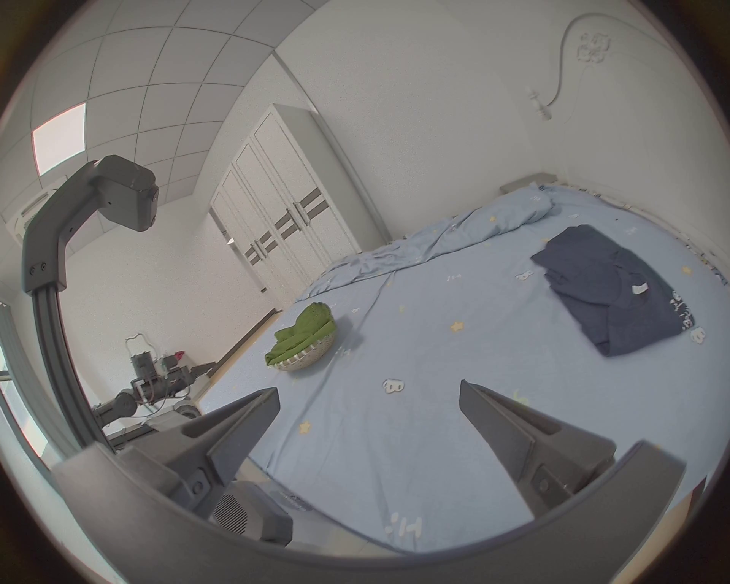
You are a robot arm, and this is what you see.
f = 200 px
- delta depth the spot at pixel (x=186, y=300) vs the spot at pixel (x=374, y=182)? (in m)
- About 0.85 metres.
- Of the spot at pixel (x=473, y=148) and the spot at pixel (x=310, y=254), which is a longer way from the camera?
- The spot at pixel (x=310, y=254).
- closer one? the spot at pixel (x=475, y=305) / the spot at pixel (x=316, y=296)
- The spot at pixel (x=475, y=305).
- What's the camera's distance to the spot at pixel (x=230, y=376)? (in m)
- About 0.87 metres.
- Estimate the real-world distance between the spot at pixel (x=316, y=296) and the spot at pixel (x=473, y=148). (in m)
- About 1.70 metres.
